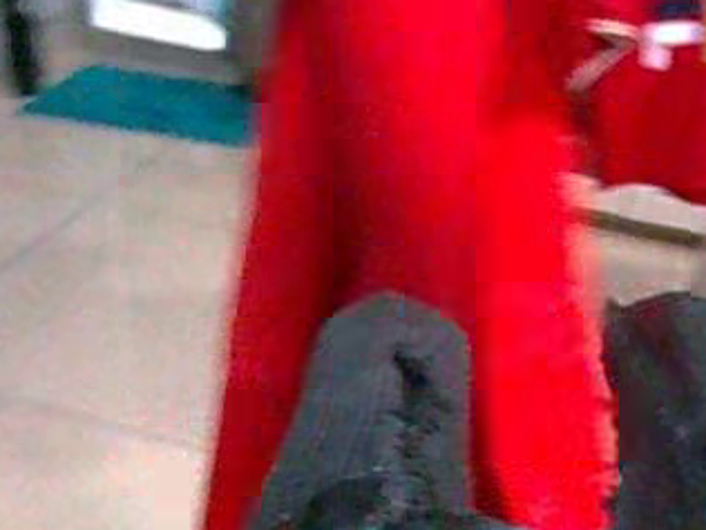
Input: Guess how far pixel (356, 372) is from the lens. Use centimetres. Reply in plain English.
Output: Roughly 7.9 centimetres from the viewpoint.
Input: Identify whichever of pixel (331, 468) and pixel (669, 148) lies farther from the camera. Reply in plain English.
Output: The more distant is pixel (669, 148).
Input: Please report the distance between the lens and pixel (374, 472). Use centimetres. Reply in plain English.
Output: About 6.7 centimetres from the camera.
Input: Is pixel (376, 468) more distant from the camera than 9 centimetres? (Y/N)
Output: N
Input: How far from the camera would you say pixel (485, 526) is in centimetres? Reply in plain English.
Output: 6.8 centimetres.
